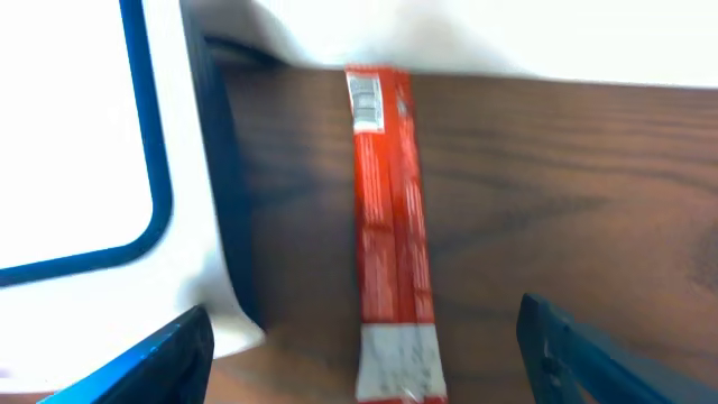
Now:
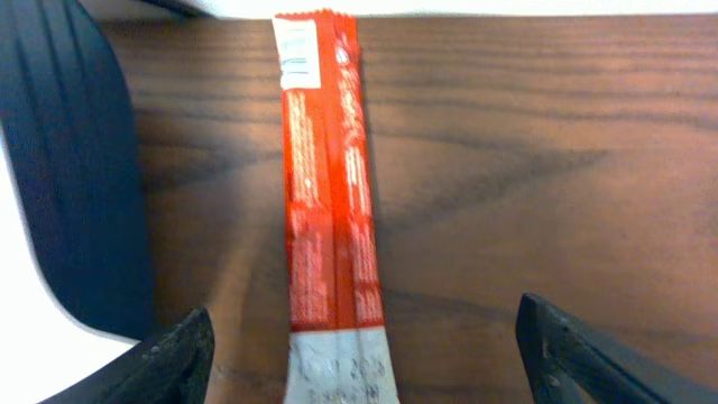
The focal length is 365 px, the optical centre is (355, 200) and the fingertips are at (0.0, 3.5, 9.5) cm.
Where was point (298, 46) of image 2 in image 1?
[368, 97]
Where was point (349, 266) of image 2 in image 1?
[410, 276]
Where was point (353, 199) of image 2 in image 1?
[413, 224]
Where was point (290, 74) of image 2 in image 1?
[361, 120]
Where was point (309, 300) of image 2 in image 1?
[378, 300]
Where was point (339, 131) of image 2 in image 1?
[400, 169]
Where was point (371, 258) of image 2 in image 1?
[426, 271]
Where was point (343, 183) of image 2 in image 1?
[404, 211]
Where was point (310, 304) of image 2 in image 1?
[379, 303]
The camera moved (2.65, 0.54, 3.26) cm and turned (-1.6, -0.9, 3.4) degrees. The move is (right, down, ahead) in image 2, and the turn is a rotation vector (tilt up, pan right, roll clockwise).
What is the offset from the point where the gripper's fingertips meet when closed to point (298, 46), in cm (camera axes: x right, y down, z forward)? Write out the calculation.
Match in image 1: (368, 97)
Lens distortion: small
Without the rotation = (368, 97) rotated by (1.6, 0.9, -3.4) degrees = (367, 85)
Disparity in x = 367 - 298 = 69 px
Pixels from centre = 367 - 355 = 12 px
Depth = (focal length × move right - pixels from centre × move ahead) / disparity = (365 × 2.65 - 12 × 3.26) / 69 = (967.25 - 39.12) / 69 = 928.13 / 69 = 13.5 cm
Right of the camera = (x - centre x) × depth / focal length = (298 - 355) × 13.5 / 365 = -2.1 cm
Down from the camera = (y - centre y) × depth / focal length = (46 - 200) × 13.5 / 365 = -5.7 cm
Offset = (right, down, depth) - fingertips = (-2.1, -5.7, 13.5) - (0.0, 3.5, 9.5) = (-2.1, -9.2, 4.0) cm
If I closed now, would that point be between the fingertips? no
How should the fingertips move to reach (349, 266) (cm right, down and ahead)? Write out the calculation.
Match in image 1: (410, 276)
Lens distortion: small
Without the rotation = (410, 276) rotated by (1.6, 0.9, -3.4) degrees = (420, 262)
Disparity in x = 420 - 349 = 71 px
Pixels from centre = 420 - 355 = 65 px
Depth = (focal length × move right - pixels from centre × move ahead) / disparity = (365 × 2.65 - 65 × 3.26) / 71 = (967.25 - 211.9) / 71 = 755.35 / 71 = 10.6 cm
Right of the camera = (x - centre x) × depth / focal length = (349 - 355) × 10.6 / 365 = -0.2 cm
Down from the camera = (y - centre y) × depth / focal length = (266 - 200) × 10.6 / 365 = 1.9 cm
Offset = (right, down, depth) - fingertips = (-0.2, 1.9, 10.6) - (0.0, 3.5, 9.5) = (-0.2, -1.6, 1.1) cm
If I closed now, would that point be between the fingertips? no
